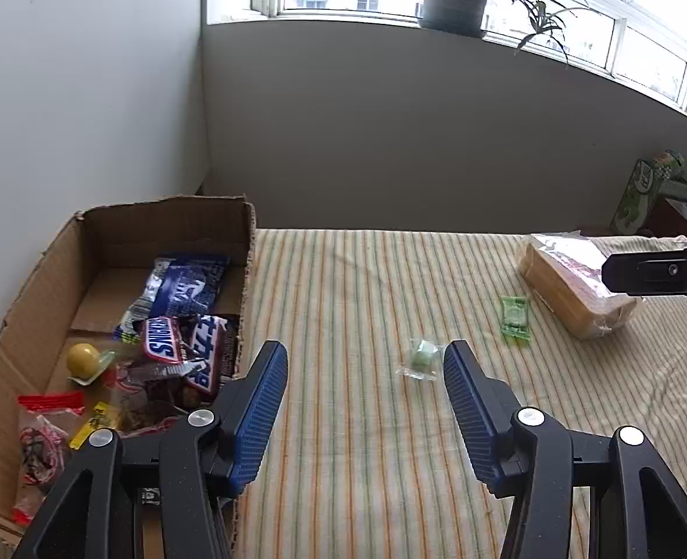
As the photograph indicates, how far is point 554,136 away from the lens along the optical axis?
678 mm

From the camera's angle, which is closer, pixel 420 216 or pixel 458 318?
pixel 458 318

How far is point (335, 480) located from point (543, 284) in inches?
9.01

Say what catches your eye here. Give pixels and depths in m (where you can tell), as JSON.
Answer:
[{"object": "white cabinet panel", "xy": [53, 90]}, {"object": "potted spider plant", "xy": [457, 0], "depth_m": 0.503}, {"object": "striped desk", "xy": [361, 451], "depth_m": 0.188}, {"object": "box", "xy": [100, 241], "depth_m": 0.265}]

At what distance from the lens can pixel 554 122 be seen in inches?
25.79

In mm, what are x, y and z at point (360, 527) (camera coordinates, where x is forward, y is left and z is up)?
(152, -7, -128)

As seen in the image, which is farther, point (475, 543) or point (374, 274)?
point (374, 274)

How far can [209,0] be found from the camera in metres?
0.491

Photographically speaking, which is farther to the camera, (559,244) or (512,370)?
(559,244)

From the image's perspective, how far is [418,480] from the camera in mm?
173

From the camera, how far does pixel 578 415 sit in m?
0.199

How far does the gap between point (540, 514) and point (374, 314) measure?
0.219 meters

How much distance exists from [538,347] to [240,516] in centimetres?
23.6

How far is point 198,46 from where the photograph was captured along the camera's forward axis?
1.740 feet

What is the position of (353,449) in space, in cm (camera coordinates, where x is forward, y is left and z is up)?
(18.9, -0.4, -9.8)

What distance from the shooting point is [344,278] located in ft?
0.960

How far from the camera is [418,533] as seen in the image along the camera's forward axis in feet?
0.489

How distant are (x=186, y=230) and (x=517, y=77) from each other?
69.5 cm
